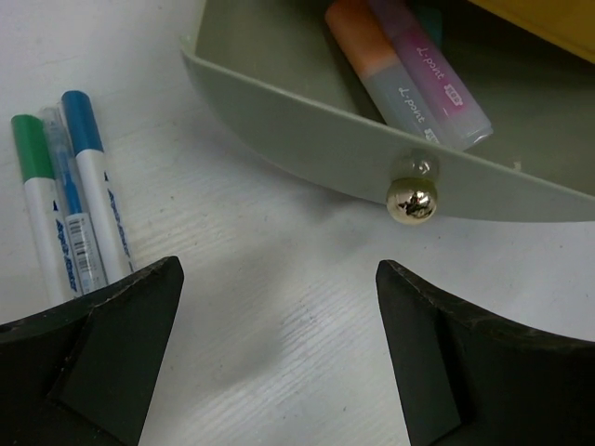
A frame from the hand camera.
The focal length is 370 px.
Would the small brass knob make it through a 0.04 meters-wide passage? Return a boolean.

true

The small brass knob and the pink pen seen at (453, 106): which of them is farther from the lens?

pink pen

Could you estimate how far the pale blue pen seen at (79, 227) is from the camera? (Unit: meters) Leave out the unit.

0.17

